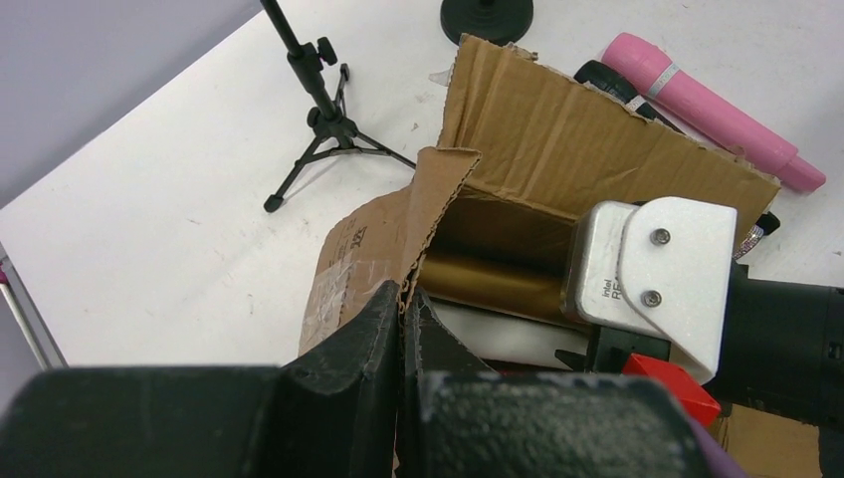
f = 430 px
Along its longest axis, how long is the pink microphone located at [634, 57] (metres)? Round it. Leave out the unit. 0.24
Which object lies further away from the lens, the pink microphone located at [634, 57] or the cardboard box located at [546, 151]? pink microphone
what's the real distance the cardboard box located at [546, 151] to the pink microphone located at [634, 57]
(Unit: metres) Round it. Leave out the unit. 0.32
